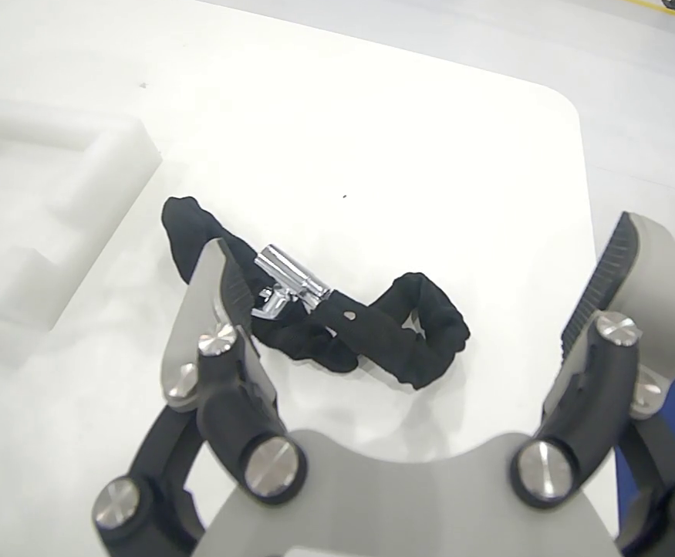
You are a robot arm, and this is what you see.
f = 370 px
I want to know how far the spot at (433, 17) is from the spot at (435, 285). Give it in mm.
2011 mm
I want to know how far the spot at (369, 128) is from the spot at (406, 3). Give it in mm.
1937 mm
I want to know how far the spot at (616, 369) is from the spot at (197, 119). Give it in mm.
395 mm
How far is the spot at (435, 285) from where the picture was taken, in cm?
26.4 cm
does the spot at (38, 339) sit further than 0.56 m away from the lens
no
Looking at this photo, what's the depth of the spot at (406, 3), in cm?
174.0 cm
